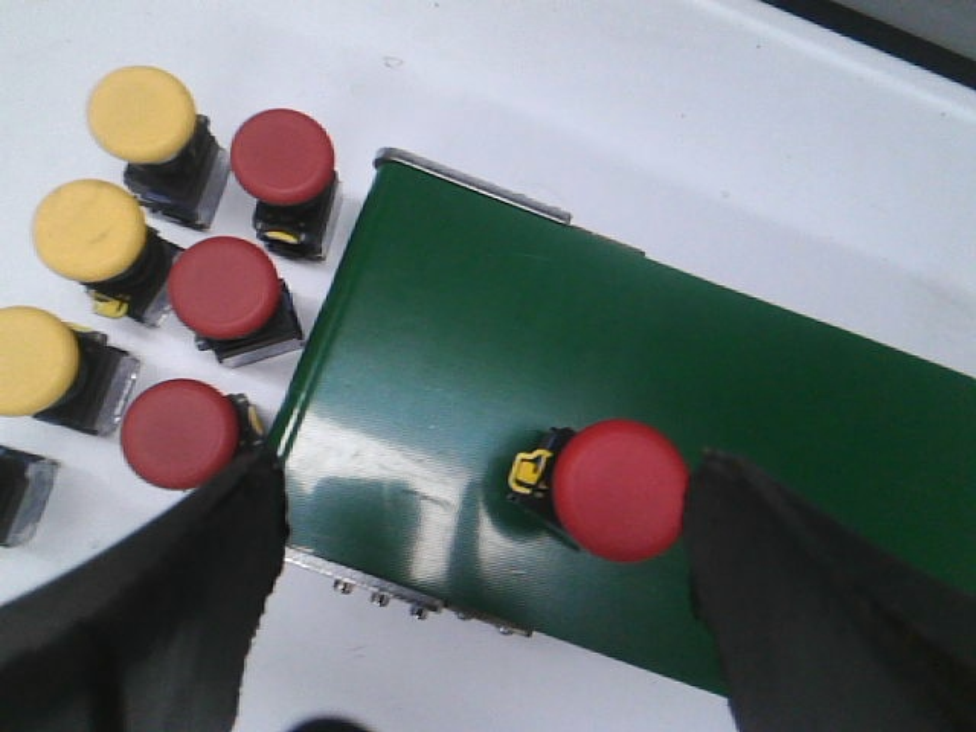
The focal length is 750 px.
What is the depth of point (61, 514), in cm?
31.5
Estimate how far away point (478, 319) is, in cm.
28.3
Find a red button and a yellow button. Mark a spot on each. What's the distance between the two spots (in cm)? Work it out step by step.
Red button: at (621, 473), depth ≈ 19.9 cm
Yellow button: at (141, 107), depth ≈ 27.5 cm
Gap across the image ≈ 20.2 cm
Depth gap = 27.5 - 19.9 = 7.6 cm
Straight-line distance = sqrt(gap across the image^2 + depth gap^2) = sqrt(20.2^2 + 7.6^2) = 21.6 cm
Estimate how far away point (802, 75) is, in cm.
40.6
